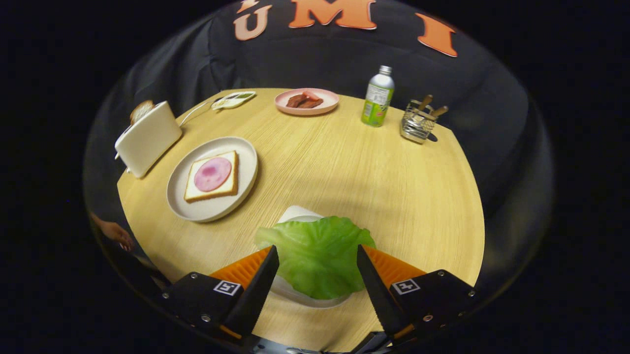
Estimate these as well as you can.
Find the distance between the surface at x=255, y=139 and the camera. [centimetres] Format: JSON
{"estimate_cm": 34.1}
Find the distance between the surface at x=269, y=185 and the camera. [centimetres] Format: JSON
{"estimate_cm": 26.3}
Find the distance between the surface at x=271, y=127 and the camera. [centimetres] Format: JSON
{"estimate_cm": 37.2}
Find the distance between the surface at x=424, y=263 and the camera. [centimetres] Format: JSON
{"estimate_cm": 17.8}
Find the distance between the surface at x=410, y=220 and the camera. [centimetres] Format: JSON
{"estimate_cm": 22.6}
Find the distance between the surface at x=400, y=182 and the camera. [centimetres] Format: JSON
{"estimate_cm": 27.4}
